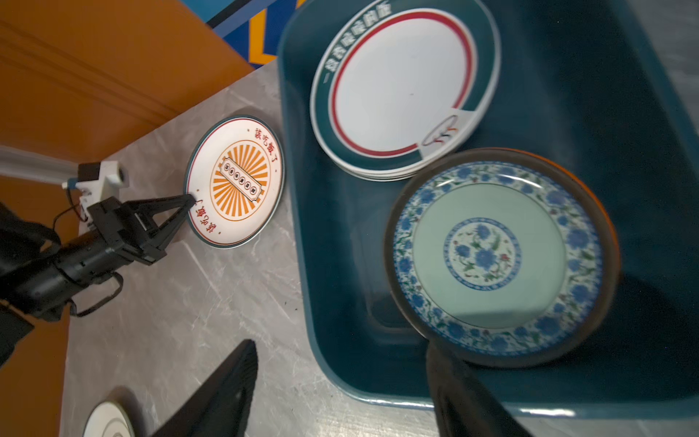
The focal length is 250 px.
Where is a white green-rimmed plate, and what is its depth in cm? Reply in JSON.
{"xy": [409, 70], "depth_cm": 25.4}
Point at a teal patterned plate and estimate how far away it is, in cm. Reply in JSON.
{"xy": [501, 249], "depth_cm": 19.2}
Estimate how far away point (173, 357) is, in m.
0.382
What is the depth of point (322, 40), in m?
0.287
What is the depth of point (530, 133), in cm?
21.2
